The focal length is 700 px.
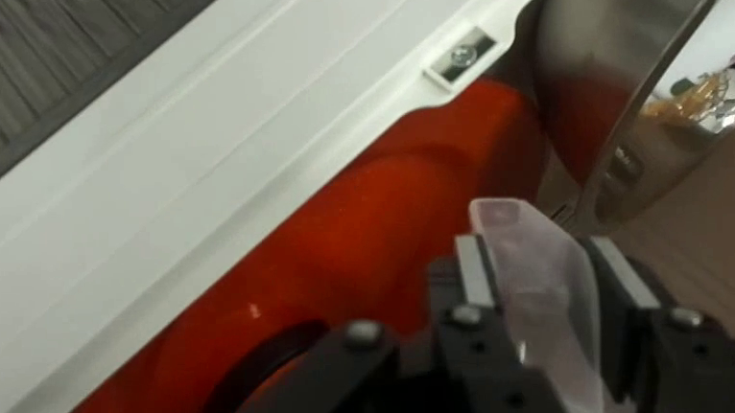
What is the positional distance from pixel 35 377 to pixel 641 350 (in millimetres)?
150

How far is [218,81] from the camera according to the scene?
21.1cm

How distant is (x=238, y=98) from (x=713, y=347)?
14.4 cm

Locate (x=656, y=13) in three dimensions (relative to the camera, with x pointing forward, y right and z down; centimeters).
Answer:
(23.9, 10.0, -6.7)

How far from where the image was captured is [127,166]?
0.21 meters

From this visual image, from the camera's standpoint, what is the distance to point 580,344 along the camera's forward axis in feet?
0.51

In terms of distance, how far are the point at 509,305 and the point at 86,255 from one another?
11.7cm

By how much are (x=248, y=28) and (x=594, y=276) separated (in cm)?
12.7

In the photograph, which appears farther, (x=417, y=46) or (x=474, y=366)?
(x=417, y=46)

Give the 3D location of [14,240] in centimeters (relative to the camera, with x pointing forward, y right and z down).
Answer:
(20.4, -9.9, 1.0)

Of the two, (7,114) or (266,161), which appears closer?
(266,161)

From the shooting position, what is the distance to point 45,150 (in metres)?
0.21

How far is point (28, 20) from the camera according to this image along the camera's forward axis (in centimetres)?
25.1

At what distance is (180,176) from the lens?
0.661ft

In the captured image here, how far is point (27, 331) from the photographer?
0.632 feet

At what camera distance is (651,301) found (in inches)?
5.28

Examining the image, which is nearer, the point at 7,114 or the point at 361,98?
the point at 361,98
